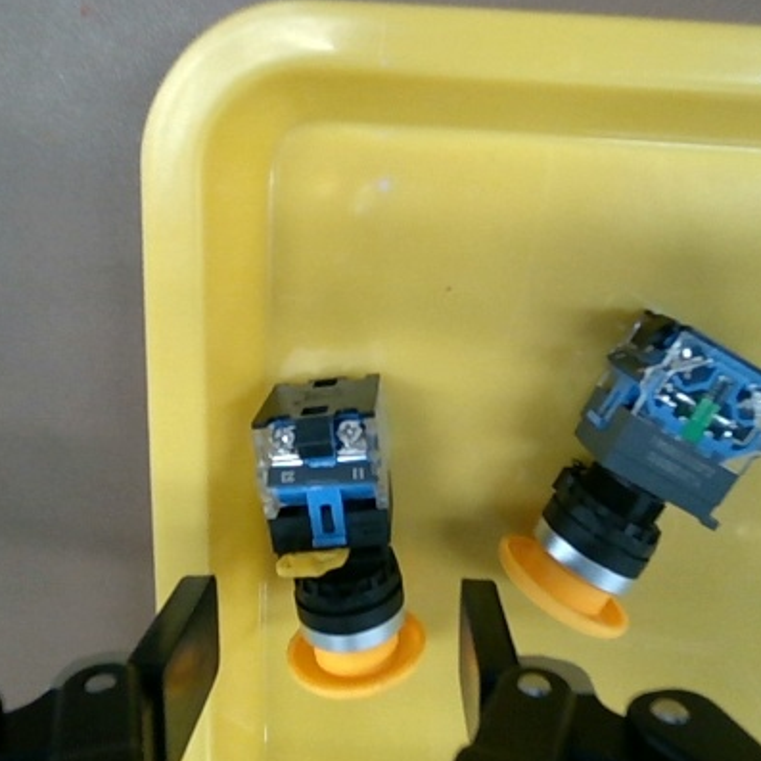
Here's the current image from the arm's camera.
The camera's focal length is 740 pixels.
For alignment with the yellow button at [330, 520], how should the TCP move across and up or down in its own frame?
0.4 cm to the left, 1.5 cm up.
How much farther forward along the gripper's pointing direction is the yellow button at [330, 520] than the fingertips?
2.0 cm.
